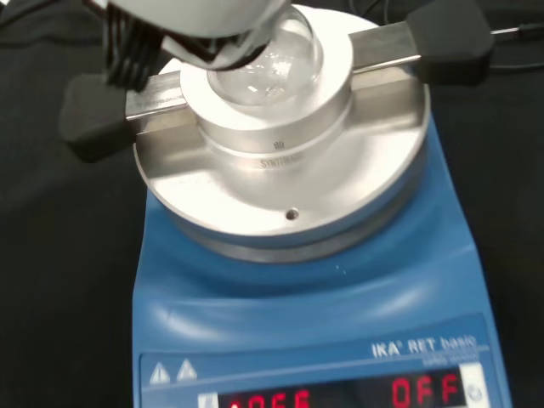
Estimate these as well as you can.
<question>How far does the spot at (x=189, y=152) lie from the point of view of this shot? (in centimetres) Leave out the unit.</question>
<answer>24.7</answer>
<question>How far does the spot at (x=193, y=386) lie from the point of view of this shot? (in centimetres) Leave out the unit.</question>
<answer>22.7</answer>
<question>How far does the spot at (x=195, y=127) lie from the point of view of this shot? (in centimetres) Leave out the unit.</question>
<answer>24.9</answer>
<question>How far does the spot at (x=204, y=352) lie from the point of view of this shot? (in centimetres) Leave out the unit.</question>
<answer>23.0</answer>
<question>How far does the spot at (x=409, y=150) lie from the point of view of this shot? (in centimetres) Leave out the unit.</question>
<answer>22.4</answer>
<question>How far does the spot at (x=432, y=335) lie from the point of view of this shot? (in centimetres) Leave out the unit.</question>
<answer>21.9</answer>
